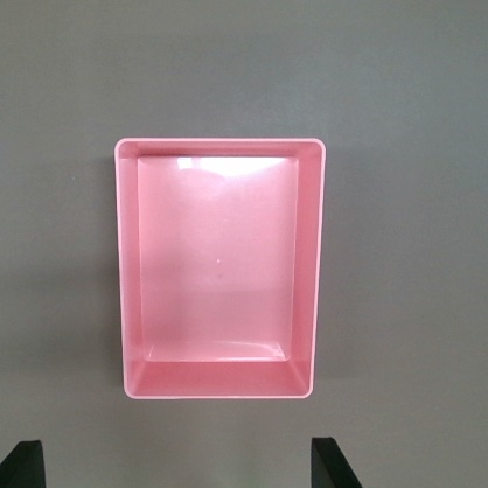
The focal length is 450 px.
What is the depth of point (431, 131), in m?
0.599
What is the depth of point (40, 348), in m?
0.668
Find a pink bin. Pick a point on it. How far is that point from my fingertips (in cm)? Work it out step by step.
Where the fingertips would meet: at (178, 446), depth ≈ 16.4 cm
Pink bin: at (220, 215), depth ≈ 62.4 cm
Ahead = object depth - fingertip depth = 62.4 - 16.4 = 46.0 cm
Right of the fingertips ≈ 2.7 cm
Down from the fingertips ≈ -15.2 cm
Total distance = √(ahead² + right² + down²) = √(46.0² + 2.7² + (-15.2)²) = 48.5 cm
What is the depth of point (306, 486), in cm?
72.0
